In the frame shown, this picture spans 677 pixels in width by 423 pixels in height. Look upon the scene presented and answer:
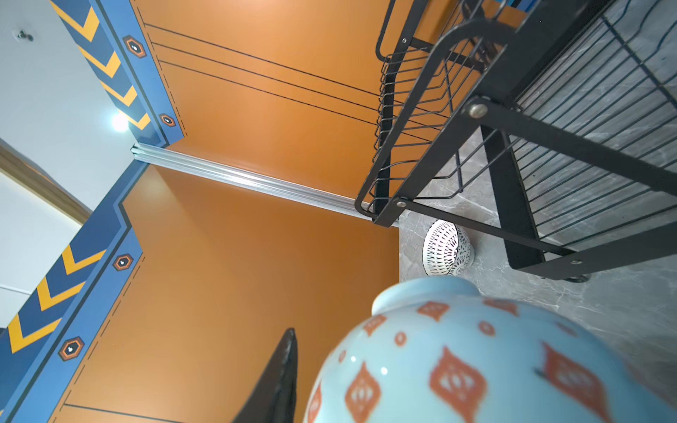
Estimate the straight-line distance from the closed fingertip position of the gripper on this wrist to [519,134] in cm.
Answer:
14.4

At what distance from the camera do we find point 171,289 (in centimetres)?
65.4

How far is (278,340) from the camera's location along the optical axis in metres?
0.648

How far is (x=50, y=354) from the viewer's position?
54.3cm

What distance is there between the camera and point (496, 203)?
0.323 metres

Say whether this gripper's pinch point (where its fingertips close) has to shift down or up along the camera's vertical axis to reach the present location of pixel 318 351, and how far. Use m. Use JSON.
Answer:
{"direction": "down", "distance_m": 0.328}

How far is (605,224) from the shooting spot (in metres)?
0.258

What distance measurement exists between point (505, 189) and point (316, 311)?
564 millimetres

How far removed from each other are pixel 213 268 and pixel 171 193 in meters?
0.285

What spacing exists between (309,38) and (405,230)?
0.561 m

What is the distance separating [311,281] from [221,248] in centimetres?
29.3

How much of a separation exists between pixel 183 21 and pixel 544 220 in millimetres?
715

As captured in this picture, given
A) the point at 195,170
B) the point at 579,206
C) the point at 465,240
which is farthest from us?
the point at 195,170

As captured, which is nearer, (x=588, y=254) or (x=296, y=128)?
(x=588, y=254)

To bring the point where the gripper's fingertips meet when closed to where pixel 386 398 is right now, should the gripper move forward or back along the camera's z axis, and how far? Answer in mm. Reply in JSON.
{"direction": "back", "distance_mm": 38}

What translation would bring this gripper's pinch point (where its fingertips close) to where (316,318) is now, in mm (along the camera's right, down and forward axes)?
(-39, 260, 601)

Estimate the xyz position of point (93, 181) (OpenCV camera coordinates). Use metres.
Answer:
(-1.836, -0.173, 1.837)

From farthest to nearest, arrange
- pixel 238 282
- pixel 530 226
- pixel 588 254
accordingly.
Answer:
pixel 238 282, pixel 530 226, pixel 588 254

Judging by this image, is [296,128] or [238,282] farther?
[238,282]

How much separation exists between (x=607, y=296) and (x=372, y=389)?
33.6 centimetres

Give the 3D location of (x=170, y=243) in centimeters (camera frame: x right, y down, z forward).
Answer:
(-47.7, 10.6, 71.0)

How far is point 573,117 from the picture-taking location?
1.033ft

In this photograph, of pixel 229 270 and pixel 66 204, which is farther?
pixel 66 204

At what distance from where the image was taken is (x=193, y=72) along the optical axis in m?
0.566

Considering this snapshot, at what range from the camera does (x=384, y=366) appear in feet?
0.205

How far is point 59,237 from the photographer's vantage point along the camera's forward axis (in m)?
1.703

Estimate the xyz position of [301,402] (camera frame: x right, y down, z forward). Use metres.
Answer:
(-0.073, 0.463, 0.594)
